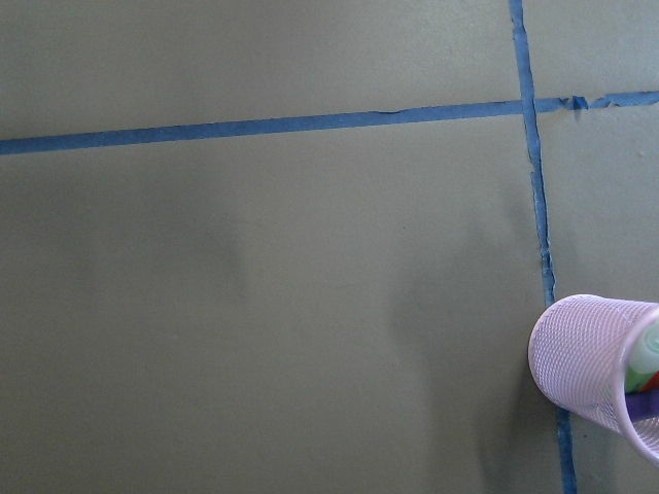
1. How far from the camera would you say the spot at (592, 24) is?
349 mm.
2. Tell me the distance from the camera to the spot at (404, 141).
335 mm.
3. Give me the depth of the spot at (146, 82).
324 mm.
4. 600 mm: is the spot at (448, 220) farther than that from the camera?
No.
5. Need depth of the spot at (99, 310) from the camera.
315 mm.
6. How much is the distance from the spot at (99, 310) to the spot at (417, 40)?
286 mm.
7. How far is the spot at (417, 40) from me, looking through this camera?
339 mm.
